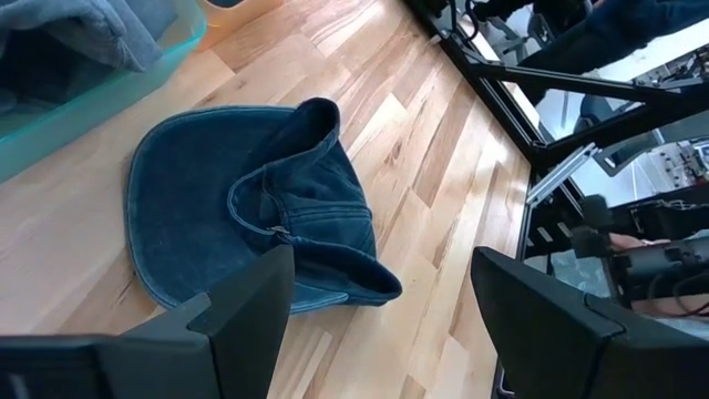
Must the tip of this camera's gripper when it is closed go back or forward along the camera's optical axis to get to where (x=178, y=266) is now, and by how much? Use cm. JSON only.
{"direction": "forward", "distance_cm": 13.3}

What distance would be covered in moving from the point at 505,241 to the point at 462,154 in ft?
0.493

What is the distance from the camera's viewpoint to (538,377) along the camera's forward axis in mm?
75

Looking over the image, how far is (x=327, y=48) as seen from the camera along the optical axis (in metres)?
0.435

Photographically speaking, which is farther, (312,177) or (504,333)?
(312,177)

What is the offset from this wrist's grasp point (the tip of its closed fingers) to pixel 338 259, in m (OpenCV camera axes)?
(-0.025, 0.027, 0.183)

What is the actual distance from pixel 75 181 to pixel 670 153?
490.4 centimetres

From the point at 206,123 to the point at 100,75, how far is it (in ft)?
0.227

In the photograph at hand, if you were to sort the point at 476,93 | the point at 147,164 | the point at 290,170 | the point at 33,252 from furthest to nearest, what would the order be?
the point at 476,93 → the point at 290,170 → the point at 147,164 → the point at 33,252

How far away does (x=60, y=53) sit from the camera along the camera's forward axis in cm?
21.6

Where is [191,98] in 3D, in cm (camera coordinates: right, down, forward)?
(-14.1, -8.9, 30.4)

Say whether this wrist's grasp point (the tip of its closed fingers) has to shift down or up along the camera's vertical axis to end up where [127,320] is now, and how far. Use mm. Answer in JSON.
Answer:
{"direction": "down", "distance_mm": 57}

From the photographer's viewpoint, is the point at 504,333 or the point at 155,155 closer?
the point at 504,333

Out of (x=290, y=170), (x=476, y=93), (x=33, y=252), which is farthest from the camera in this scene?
(x=476, y=93)

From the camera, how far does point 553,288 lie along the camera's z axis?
78 millimetres

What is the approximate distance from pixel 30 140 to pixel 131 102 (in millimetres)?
86

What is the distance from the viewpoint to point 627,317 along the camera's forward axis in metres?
0.065

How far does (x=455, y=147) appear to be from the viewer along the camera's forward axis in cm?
54.8

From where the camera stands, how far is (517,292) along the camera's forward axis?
0.269 ft

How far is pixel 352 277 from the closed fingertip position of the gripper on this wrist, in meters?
0.190

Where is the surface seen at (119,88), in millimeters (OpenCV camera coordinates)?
(-148, -72, 222)

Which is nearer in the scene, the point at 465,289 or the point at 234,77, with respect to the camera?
the point at 234,77

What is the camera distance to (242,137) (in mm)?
287

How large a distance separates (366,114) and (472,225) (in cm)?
22.0

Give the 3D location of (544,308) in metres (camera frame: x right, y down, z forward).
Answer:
(0.038, 0.022, 0.073)

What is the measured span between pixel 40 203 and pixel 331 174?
0.220m

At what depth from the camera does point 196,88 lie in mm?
310
